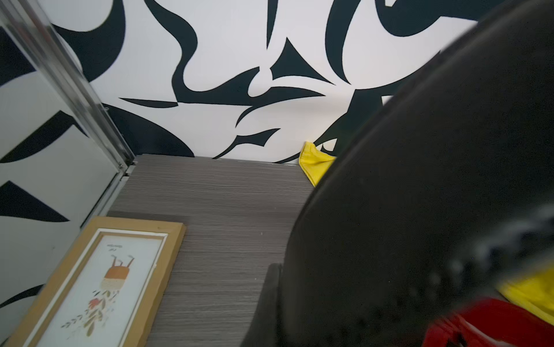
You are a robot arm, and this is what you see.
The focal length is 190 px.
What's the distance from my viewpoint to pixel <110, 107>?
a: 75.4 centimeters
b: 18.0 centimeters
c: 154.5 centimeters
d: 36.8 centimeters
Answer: d
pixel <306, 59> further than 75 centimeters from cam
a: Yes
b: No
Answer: b
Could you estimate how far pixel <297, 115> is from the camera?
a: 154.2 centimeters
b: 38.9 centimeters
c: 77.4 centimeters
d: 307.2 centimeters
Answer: b
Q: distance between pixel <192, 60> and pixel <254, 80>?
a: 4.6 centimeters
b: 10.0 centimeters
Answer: b
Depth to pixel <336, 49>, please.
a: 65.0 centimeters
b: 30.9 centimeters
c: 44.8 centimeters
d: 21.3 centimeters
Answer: b
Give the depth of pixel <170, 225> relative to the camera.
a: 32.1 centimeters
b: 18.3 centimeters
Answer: a
